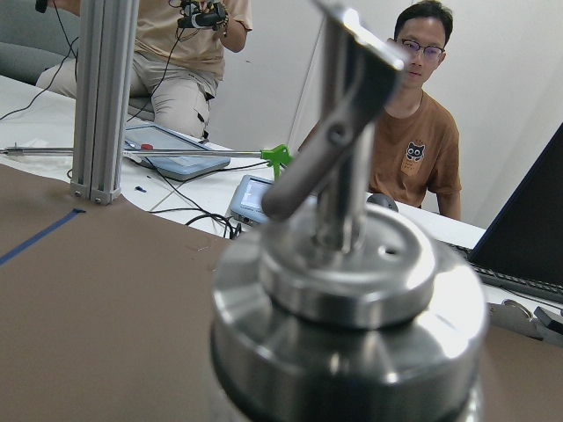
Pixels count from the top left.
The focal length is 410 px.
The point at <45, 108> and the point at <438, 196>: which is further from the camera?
Between the point at <45, 108> and the point at <438, 196>, the object deeper in the scene is the point at <438, 196>.
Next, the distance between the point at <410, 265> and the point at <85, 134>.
The direct distance between the point at <410, 265> and the point at <85, 134> works out to 54.4 centimeters.
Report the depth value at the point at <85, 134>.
The distance between the lens and the point at <85, 134> is 56.8 centimeters.
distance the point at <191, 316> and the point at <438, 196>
As the crow flies, the point at <191, 316> to the point at <438, 196> is 128.7 centimeters.
